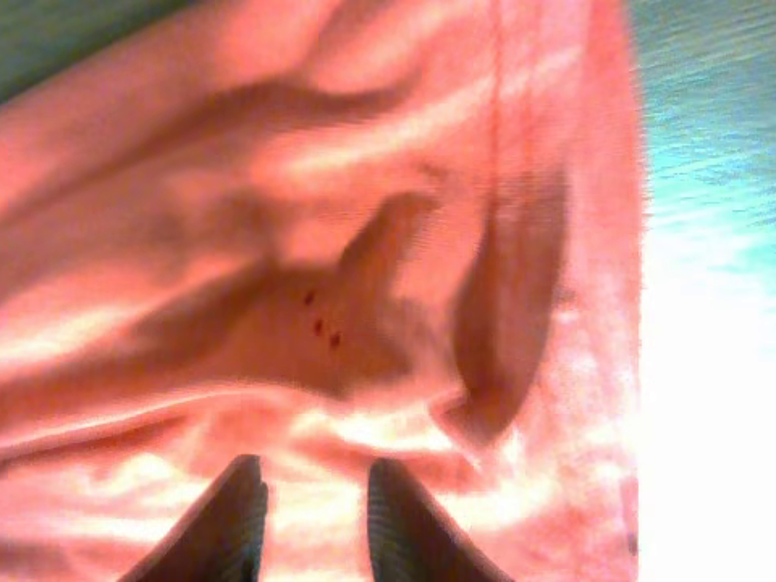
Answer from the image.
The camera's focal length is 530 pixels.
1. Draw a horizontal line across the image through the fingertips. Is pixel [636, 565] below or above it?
Below
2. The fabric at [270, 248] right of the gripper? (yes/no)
No
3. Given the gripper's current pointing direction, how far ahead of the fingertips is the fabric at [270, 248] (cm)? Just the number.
4.4
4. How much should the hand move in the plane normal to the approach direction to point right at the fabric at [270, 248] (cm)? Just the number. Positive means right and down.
(-1.0, -2.9)
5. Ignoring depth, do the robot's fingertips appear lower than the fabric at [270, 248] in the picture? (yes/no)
Yes
